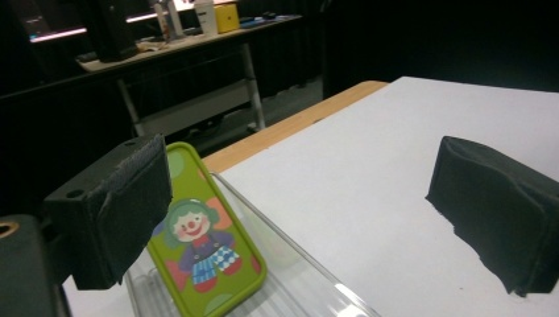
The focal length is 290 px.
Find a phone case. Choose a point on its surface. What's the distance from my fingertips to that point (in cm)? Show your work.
Where the fingertips would meet: at (304, 163), depth ≈ 11.2 cm
Phone case: at (208, 260), depth ≈ 23.4 cm
Ahead = object depth - fingertip depth = 23.4 - 11.2 = 12.2 cm
Right of the fingertips ≈ -6.8 cm
Down from the fingertips ≈ 8.1 cm
Straight-line distance = √(ahead² + right² + down²) = √(12.2² + (-6.8)² + 8.1²) = 16.1 cm
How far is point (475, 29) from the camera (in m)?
0.846
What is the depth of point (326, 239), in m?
0.281
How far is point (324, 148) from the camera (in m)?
0.433
